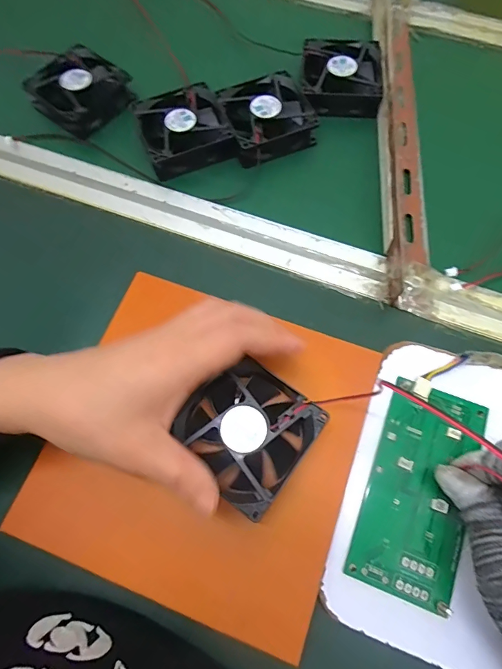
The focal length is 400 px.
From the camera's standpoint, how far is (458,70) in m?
0.456

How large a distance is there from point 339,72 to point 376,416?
13.38 inches

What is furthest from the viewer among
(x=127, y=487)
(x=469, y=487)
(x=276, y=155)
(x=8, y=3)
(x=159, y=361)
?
(x=8, y=3)

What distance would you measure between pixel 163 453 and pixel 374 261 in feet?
0.788

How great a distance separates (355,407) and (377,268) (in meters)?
0.128

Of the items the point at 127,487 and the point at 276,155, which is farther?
the point at 276,155

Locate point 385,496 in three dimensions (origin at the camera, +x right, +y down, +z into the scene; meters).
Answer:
(0.089, 0.108, 0.266)

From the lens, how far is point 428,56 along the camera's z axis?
1.479ft

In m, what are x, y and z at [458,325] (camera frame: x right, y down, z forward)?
(0.168, -0.007, 0.323)

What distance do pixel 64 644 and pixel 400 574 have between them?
0.198 m

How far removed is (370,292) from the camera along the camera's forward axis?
1.099ft

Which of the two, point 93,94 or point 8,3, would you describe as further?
point 8,3

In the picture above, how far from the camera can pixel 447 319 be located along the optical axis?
32.5 cm

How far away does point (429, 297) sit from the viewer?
32.8cm

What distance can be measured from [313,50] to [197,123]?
0.148 m

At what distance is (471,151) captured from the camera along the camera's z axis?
500 mm

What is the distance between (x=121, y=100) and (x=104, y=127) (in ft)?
0.106

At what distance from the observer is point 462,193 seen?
1.730 ft

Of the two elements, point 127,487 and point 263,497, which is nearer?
point 263,497

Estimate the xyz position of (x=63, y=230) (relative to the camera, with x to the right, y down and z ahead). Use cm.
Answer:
(-26.2, -14.6, 55.8)

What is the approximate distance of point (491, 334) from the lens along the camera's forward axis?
1.053 ft

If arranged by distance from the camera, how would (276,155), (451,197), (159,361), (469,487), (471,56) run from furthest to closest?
(451,197)
(471,56)
(276,155)
(469,487)
(159,361)

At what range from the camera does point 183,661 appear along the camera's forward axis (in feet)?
0.782
